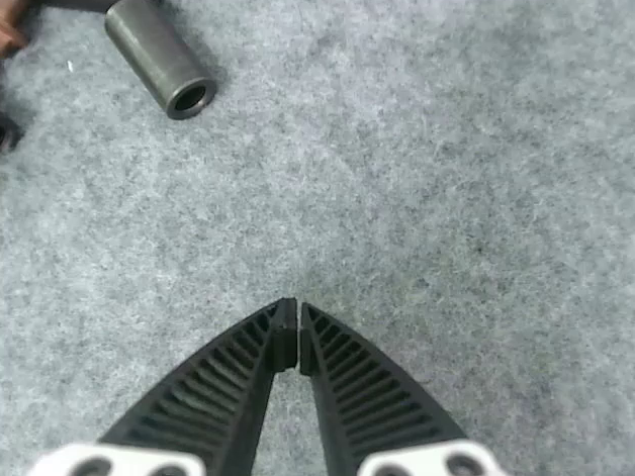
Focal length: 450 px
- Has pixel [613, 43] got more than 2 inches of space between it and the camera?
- Yes.
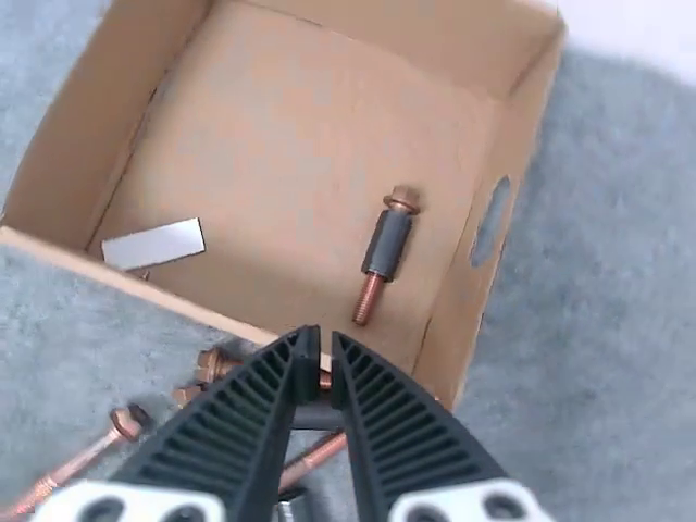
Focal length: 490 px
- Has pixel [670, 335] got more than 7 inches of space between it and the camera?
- Yes.
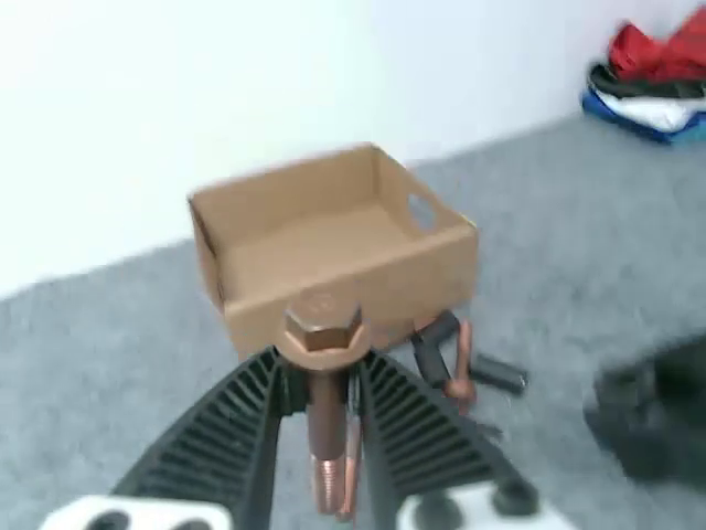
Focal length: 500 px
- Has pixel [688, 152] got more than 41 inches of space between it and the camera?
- No.
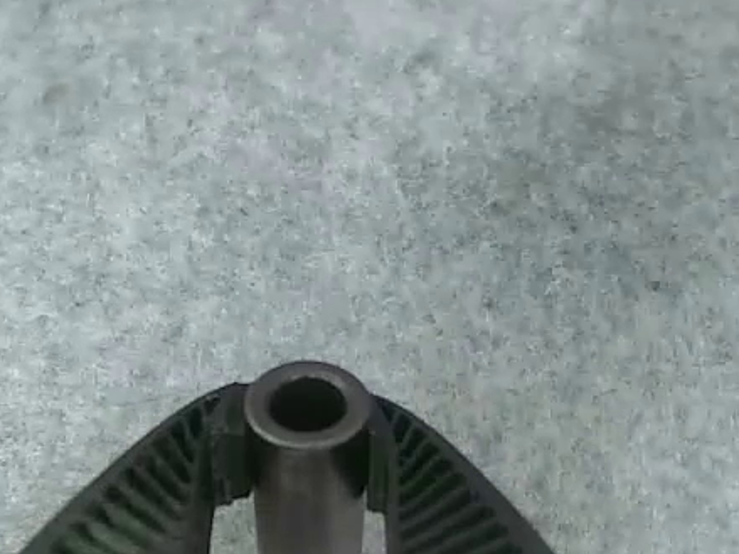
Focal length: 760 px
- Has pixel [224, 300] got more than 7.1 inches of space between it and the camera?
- Yes.
